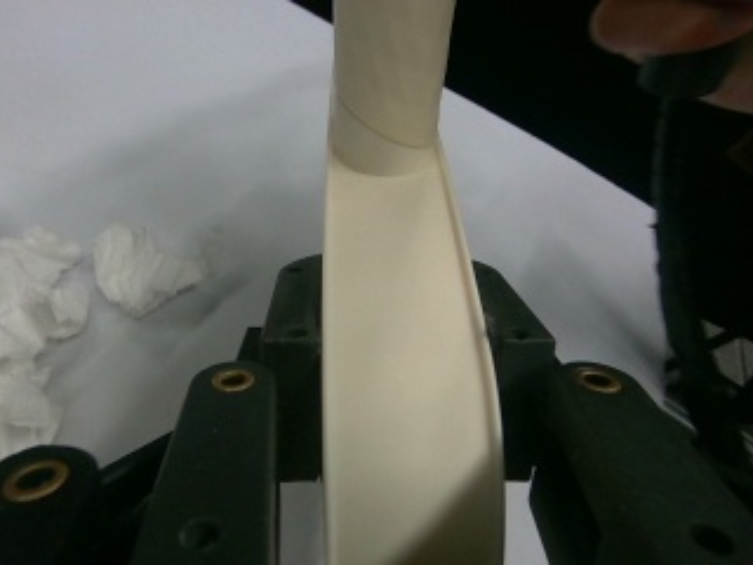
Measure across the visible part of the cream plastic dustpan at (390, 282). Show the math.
Real size: about 2.5 cm
Opposite edges: (325, 282), (474, 282)
Size in pixels = 474 - 325 = 149 px
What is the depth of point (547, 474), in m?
0.074
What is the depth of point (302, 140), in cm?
30.8
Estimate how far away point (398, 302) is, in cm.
8.4
